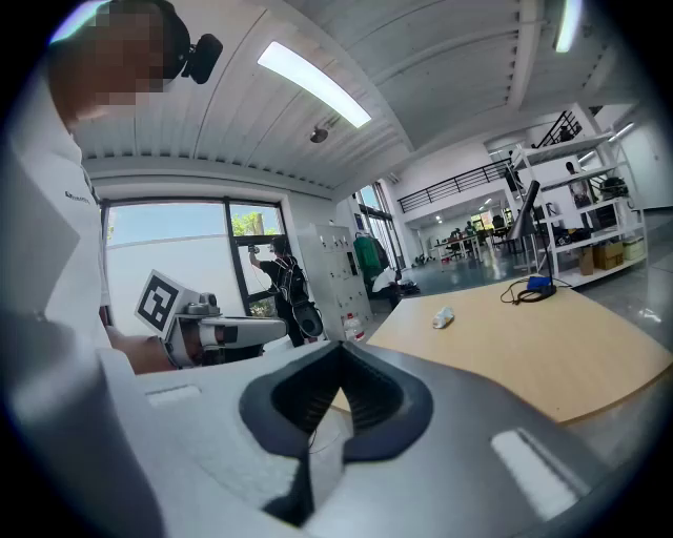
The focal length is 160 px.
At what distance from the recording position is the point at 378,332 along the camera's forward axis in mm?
785

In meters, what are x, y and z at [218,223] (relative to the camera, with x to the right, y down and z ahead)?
(-1.740, -0.607, 1.868)

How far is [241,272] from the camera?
6.427 ft

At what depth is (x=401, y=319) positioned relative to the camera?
0.849 metres

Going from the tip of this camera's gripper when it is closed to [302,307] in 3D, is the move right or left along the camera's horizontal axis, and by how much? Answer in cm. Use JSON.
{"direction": "left", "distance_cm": 43.1}

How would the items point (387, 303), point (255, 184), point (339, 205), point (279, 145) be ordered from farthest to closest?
point (339, 205) → point (387, 303) → point (255, 184) → point (279, 145)

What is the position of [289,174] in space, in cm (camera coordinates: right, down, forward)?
(-88.5, -155.0, 240.6)

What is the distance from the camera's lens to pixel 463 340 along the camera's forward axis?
46.7cm

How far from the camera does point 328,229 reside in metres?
2.418

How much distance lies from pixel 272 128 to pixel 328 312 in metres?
2.492

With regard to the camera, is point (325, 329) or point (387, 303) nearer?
point (325, 329)

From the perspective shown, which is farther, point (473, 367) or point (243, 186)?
point (243, 186)

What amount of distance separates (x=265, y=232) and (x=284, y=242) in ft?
2.599

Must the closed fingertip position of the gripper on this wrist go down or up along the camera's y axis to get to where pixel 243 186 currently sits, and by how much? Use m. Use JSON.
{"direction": "up", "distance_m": 1.184}

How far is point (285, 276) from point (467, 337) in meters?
1.623

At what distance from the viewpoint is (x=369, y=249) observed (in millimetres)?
3444

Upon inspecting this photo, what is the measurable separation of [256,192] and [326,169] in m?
1.264

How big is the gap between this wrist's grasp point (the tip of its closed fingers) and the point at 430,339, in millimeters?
633

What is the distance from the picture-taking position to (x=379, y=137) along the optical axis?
6.465 feet

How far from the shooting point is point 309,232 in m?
2.283

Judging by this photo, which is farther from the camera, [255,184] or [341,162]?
[341,162]

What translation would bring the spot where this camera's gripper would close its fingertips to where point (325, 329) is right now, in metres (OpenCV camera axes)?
(-0.247, 0.916, 2.227)

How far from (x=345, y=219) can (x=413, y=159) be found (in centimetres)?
192.1

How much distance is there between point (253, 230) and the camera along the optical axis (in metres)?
2.277

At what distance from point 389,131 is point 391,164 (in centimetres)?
60.7

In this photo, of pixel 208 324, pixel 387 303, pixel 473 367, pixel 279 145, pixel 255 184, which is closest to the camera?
pixel 208 324

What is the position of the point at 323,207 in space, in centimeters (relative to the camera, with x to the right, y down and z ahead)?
(-38.5, -121.7, 315.6)
